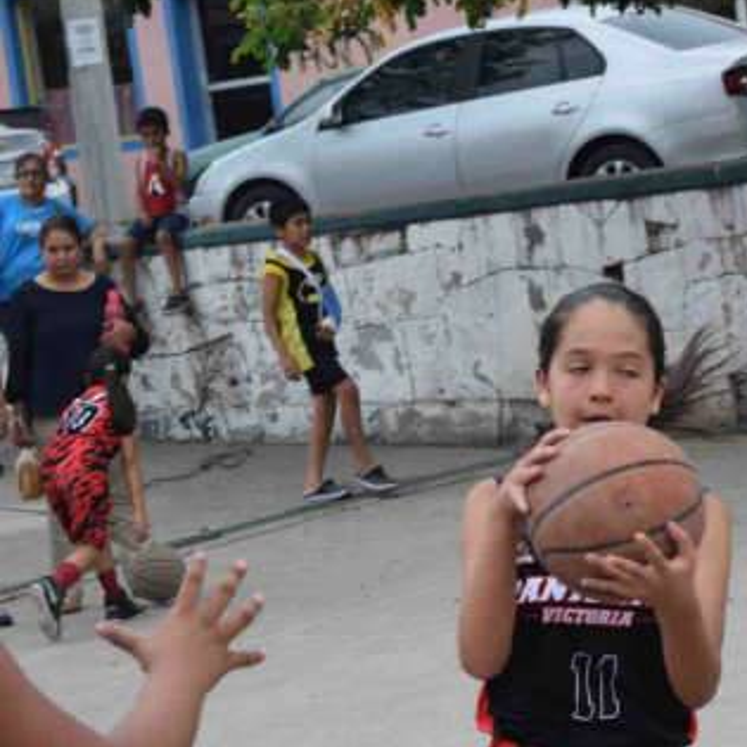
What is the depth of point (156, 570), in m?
13.203
